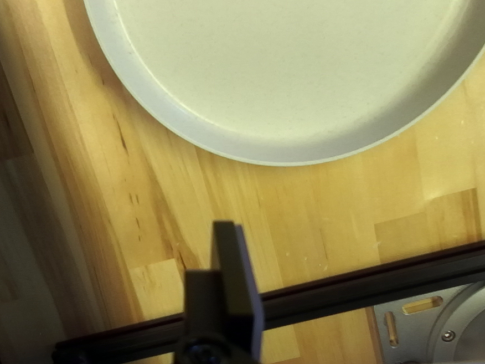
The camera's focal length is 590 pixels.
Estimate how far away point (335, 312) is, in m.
0.427
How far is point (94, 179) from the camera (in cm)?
40.1
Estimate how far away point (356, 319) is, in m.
0.434
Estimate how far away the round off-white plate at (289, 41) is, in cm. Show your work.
True size ~ 22.3 cm
Opposite edges: (103, 49), (481, 49)
Size in the image = 481 - 103 = 378 px
Distance = focal length * true size / size in the image = 590 * 22.3 / 378 = 34.8 cm
